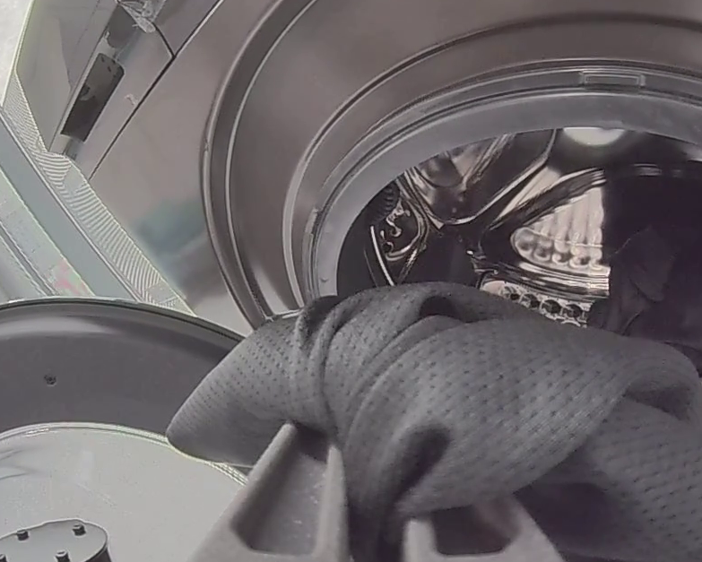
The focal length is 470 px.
**Question:** Need depth of the spot at pixel 61,4 from the camera. Give it in cm. No need to be exact. Tell me briefly.
**Answer:** Roughly 22 cm.

**Question:** What's the range from the camera to the spot at pixel 671,72 in cm? No need to be exact. Answer in a sentence.
**Answer:** Its depth is about 12 cm.

**Question:** Depth of the spot at pixel 520,16 from the viewer in cm? No need to be exact. Tell me briefly.
**Answer:** Approximately 14 cm.

**Question:** what's the real distance the spot at pixel 153,219 to the spot at pixel 307,446
Give it in cm. No need to be exact. Tell me briefly.
**Answer:** Around 30 cm, point to point.

**Question:** which is deeper the spot at pixel 153,219 or the spot at pixel 307,446
Answer in a sentence.
**Answer:** The more distant is the spot at pixel 153,219.

**Question:** how far is it the spot at pixel 142,353 to the spot at pixel 272,127
Give it in cm. No need to be exact. Answer in a sentence.
**Answer:** The distance is about 18 cm.

**Question:** What's the depth of the spot at pixel 272,127 in this frame in cm? No need to be exact. Tell me briefly.
**Answer:** Looks like 23 cm.

**Question:** Is the spot at pixel 142,353 more than 10 cm from where the picture was taken?
**Answer:** yes

